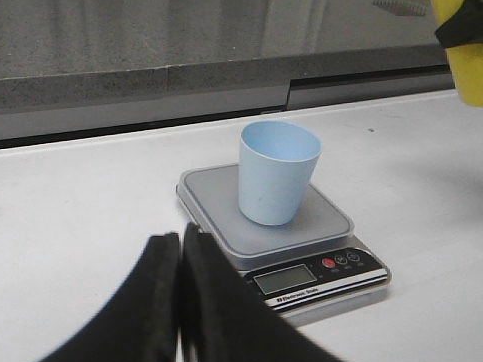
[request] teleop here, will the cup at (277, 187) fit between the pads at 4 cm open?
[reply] No
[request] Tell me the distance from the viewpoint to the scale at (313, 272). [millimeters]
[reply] 449 mm
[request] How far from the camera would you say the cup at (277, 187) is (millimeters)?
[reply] 445 mm
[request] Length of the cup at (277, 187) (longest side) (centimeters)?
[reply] 10.1 cm
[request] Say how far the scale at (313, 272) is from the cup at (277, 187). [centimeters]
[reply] 8.4 cm
